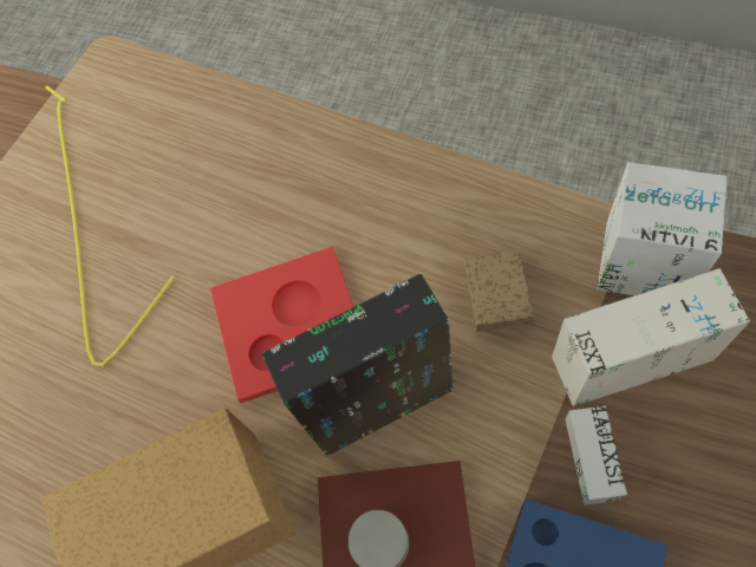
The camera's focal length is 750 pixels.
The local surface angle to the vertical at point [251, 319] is 90 deg.
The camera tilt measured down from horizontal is 65 deg.
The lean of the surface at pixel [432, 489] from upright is 90 deg.
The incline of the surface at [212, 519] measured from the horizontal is 0 deg.
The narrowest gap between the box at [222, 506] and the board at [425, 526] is 1.8 centimeters.
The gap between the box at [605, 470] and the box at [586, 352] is 0.8 centimeters.
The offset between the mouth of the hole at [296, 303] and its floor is 0.7 centimeters.
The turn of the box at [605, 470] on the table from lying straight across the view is 84 deg.
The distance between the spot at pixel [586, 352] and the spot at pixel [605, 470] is 8.0 centimeters.
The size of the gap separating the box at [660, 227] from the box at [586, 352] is 0.6 centimeters.
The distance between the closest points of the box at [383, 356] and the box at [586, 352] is 7.3 centimeters.
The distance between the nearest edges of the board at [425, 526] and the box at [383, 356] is 1.5 centimeters.
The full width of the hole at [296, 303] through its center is 3.7 centimeters.
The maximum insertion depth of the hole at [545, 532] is 0.7 centimeters.
